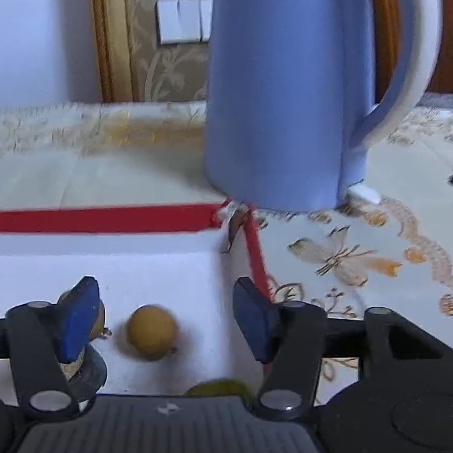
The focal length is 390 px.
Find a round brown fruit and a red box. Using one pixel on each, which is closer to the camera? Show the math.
Round brown fruit: pixel (151, 331), depth ≈ 17.7 cm
Red box: pixel (35, 221), depth ≈ 25.2 cm
Compare the depths: 17.7 < 25.2
Answer: round brown fruit
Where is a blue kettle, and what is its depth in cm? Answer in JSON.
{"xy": [281, 63], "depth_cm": 25.1}
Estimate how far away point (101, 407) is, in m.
0.06
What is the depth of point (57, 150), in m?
0.43
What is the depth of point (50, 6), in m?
0.78
